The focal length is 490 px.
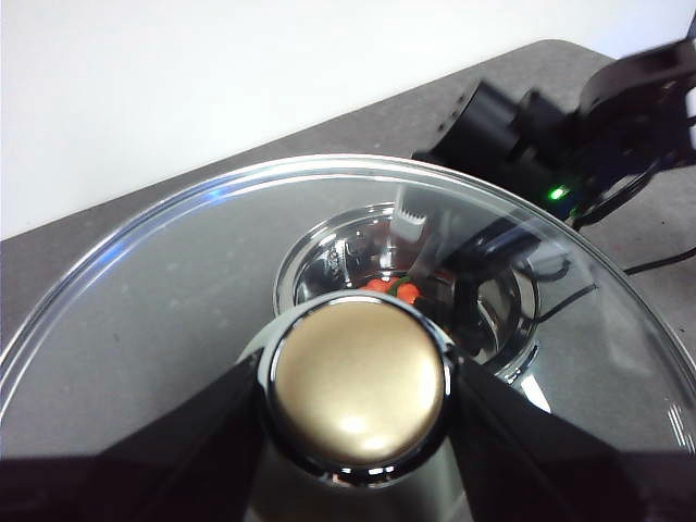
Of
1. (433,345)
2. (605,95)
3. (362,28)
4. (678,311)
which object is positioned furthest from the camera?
(362,28)

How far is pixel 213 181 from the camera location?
227 mm

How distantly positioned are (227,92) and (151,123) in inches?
5.11

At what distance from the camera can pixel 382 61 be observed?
3.091 ft

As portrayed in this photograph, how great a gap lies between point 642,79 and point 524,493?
286 mm

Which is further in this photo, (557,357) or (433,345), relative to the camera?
(557,357)

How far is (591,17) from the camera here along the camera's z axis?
1.196 meters

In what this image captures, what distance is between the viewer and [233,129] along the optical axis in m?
0.848

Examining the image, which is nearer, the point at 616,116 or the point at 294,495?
the point at 294,495

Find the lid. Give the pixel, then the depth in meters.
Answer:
(175,315), 0.602 meters

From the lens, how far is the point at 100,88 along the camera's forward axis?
27.06 inches

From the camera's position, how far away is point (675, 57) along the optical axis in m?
0.280

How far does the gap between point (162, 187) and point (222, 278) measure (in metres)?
0.285

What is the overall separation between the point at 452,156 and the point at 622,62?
11.6cm

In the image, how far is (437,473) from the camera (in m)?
0.150

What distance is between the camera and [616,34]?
4.232 ft

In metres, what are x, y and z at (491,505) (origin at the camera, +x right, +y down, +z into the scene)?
(0.025, 0.046, 0.094)

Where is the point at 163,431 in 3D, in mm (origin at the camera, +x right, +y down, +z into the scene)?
(-34, 30, 87)
